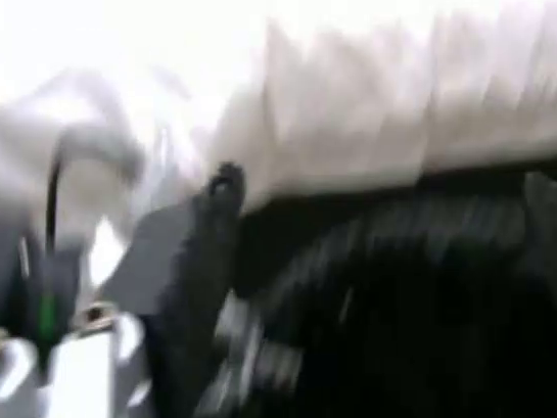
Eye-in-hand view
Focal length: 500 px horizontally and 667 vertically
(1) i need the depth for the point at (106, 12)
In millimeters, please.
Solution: 680 millimeters
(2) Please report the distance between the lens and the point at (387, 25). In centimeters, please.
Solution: 66.7 centimeters
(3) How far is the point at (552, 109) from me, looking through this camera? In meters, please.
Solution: 0.726 meters
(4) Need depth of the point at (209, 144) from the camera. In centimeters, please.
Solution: 66.0 centimeters
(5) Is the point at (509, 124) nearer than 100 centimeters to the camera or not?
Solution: yes
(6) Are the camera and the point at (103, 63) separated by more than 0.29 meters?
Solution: yes
